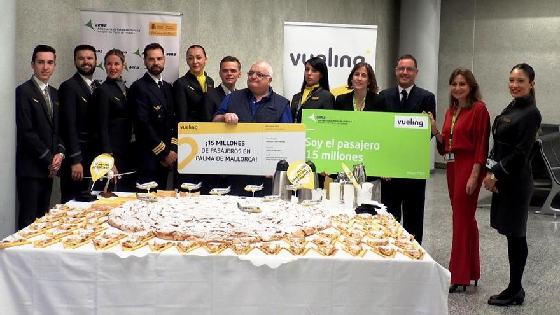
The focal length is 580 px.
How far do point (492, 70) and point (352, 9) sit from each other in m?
3.49

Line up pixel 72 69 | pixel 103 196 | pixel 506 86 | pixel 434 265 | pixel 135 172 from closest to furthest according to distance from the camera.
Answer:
pixel 434 265
pixel 103 196
pixel 135 172
pixel 72 69
pixel 506 86

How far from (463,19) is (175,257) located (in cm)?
1034

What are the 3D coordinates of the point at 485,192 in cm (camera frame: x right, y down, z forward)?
(314, 54, 883)

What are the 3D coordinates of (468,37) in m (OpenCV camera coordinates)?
(3.69, -2.34, 11.30)

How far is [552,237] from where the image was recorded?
5848mm

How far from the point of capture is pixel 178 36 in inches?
221

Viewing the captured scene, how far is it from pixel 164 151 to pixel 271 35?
3505 millimetres

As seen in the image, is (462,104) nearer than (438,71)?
Yes

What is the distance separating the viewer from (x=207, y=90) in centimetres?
496

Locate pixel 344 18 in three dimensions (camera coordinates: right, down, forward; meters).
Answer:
(1.03, -2.22, 9.21)

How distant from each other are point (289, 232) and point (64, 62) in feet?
13.3

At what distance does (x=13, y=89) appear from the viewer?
4012mm

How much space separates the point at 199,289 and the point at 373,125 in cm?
199

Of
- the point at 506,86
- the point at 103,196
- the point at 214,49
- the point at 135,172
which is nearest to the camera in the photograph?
the point at 103,196

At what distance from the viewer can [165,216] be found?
9.07 feet

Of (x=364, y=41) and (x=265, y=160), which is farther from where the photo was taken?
(x=364, y=41)

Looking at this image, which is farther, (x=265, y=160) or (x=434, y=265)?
(x=265, y=160)

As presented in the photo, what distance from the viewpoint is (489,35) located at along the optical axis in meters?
11.1

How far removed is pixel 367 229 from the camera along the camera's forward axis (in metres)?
2.83

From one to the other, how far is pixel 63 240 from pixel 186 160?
1476 millimetres

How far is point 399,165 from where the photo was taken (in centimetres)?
391

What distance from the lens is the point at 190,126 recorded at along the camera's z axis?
12.7 ft
